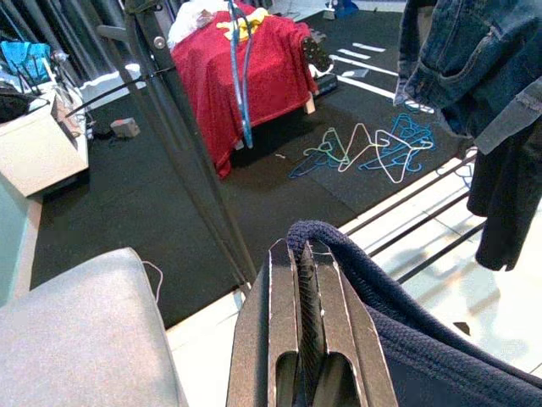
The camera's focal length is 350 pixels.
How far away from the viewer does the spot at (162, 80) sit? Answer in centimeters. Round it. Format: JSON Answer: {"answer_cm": 36}
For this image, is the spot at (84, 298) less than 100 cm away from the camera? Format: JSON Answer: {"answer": true}
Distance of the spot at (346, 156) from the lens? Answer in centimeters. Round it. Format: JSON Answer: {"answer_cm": 155}
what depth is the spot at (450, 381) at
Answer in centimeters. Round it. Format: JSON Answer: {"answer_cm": 9}
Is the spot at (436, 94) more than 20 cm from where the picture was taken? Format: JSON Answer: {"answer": true}
